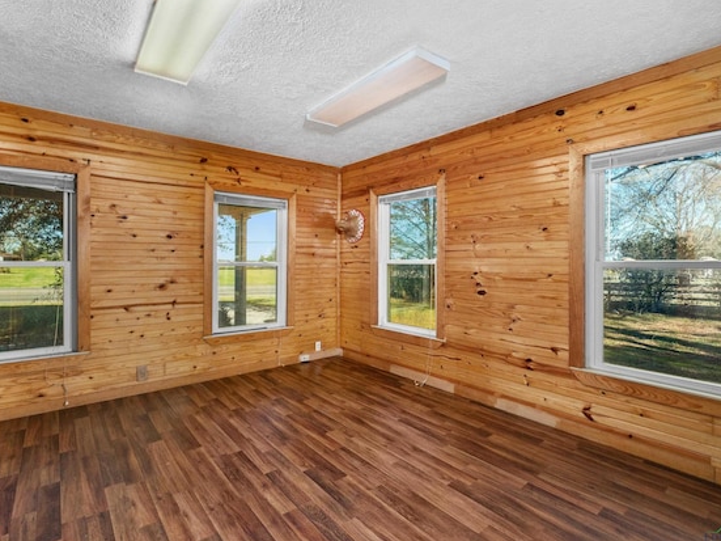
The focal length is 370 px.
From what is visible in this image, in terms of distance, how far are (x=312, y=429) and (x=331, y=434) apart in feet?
0.57

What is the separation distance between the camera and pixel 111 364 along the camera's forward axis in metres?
3.35

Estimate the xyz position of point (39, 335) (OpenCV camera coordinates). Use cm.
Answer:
(-283, 58, 313)

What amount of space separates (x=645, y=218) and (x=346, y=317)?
333 cm

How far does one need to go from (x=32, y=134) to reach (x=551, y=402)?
480 cm

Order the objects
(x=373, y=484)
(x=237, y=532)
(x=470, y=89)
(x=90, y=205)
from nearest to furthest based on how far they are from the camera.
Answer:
(x=237, y=532) < (x=373, y=484) < (x=470, y=89) < (x=90, y=205)

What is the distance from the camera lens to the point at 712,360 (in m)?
2.40

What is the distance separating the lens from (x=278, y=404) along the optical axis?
3.28 meters

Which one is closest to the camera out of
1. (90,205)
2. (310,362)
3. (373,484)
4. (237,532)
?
(237,532)

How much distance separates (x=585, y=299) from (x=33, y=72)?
4.22 m

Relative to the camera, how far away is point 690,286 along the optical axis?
8.10 feet

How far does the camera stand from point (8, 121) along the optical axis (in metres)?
2.88

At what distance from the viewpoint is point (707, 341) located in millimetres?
2419

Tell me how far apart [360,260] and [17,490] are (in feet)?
11.9

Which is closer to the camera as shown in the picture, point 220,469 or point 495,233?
point 220,469

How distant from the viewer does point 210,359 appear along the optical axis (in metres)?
3.93

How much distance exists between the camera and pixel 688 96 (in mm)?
2366

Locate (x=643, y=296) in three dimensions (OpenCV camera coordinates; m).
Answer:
(1.98, 0.18, 2.66)

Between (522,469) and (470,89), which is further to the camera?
(470,89)

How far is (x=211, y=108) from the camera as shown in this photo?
9.84 feet

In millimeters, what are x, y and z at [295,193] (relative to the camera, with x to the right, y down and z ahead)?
(-828, -970, 4574)

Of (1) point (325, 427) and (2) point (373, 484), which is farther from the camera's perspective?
(1) point (325, 427)

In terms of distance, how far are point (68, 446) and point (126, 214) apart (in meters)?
2.00
